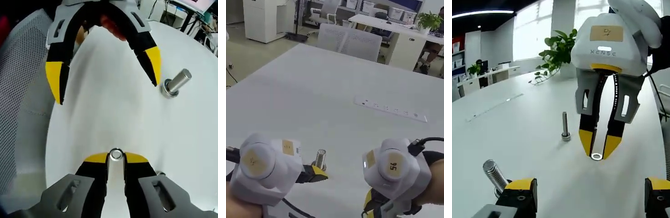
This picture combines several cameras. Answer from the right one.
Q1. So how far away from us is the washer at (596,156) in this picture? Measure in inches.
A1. It's 7.4 in away.

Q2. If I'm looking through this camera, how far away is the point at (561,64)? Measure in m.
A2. 0.817 m or so.

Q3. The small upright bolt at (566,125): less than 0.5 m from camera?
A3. yes

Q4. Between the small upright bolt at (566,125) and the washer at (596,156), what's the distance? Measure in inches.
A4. Roughly 3.4 in.

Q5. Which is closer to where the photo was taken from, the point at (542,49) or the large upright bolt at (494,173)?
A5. Pretty sure it's the large upright bolt at (494,173).

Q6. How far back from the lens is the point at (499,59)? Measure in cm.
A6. Somewhere near 458.2 cm.

